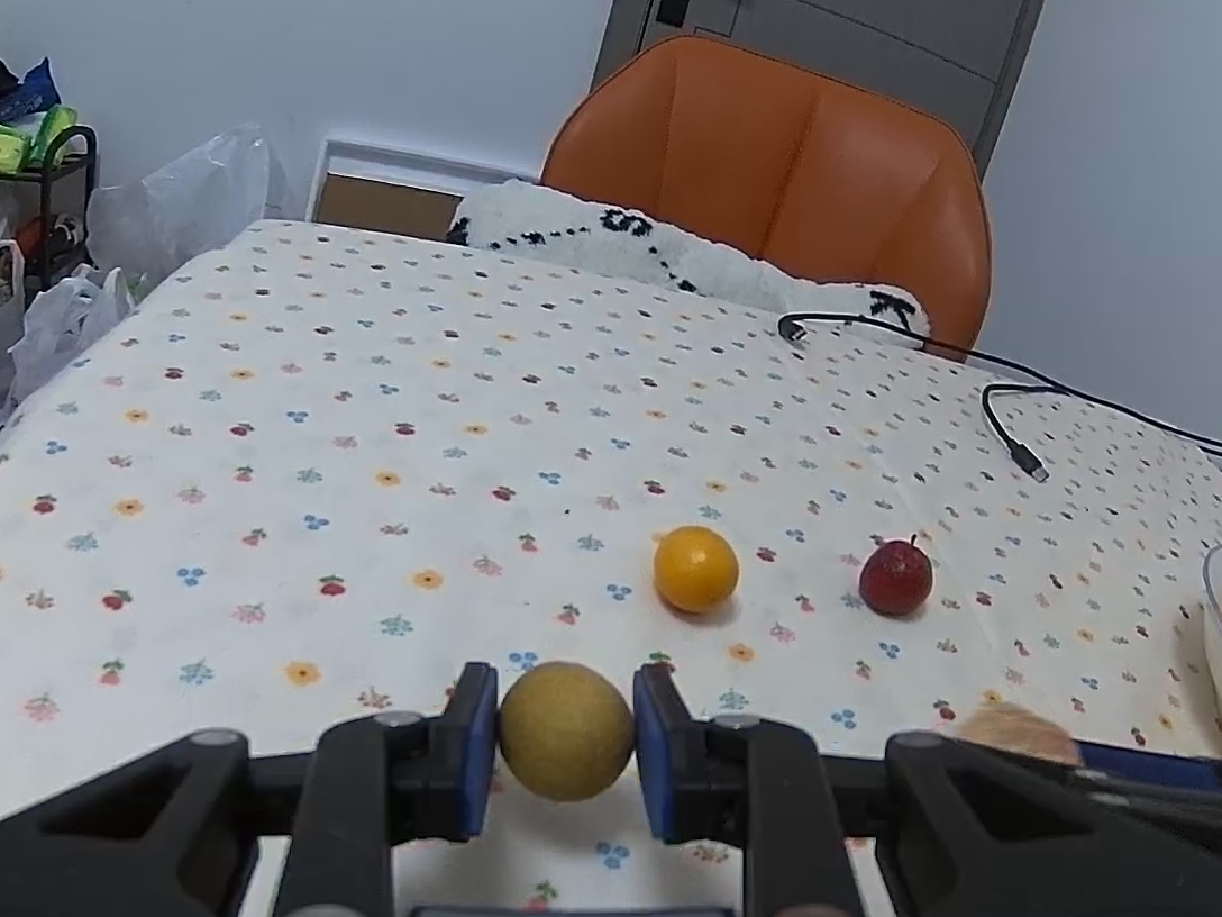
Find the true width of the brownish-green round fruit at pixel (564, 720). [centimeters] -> 2.5 centimeters
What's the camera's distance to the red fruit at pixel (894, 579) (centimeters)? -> 25.5 centimeters
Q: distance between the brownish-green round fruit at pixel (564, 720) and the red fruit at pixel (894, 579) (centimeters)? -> 15.6 centimeters
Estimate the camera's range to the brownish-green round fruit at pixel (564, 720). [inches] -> 5.5 inches
